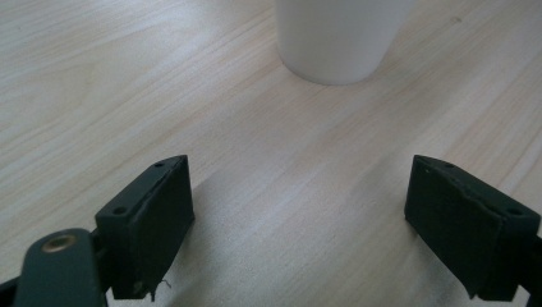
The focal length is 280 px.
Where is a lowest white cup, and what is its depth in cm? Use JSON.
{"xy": [335, 33], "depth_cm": 11.1}
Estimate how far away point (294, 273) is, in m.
0.093
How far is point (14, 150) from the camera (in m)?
0.121
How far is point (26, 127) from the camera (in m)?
0.127
